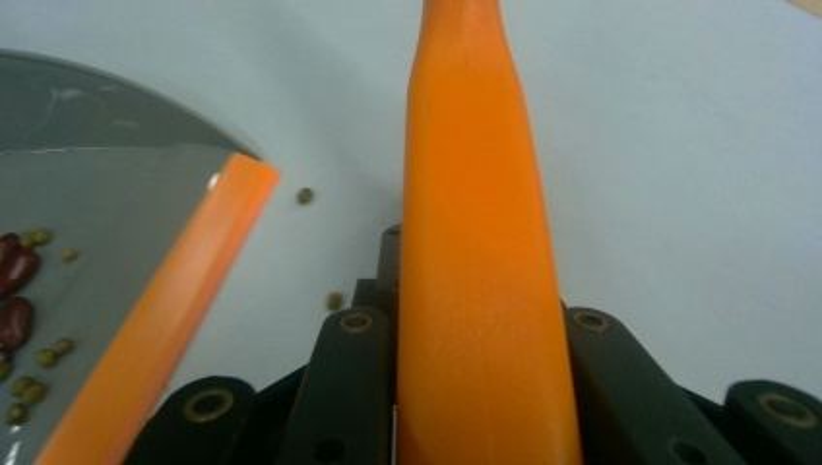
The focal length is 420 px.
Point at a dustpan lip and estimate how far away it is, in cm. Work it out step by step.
Position in the image: (165, 310)
Opposite edges: (136, 304), (190, 338)
Size in pixels = sqrt((190 - 136)**2 + (338 - 304)**2) = 64 px
Real size ~ 2.0 cm
Depth = focal length * real size / size in pixels = 420 * 2.0 / 64 = 13.1 cm
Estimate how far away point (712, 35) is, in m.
0.189
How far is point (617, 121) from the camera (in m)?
0.165
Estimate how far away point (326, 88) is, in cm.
16.6
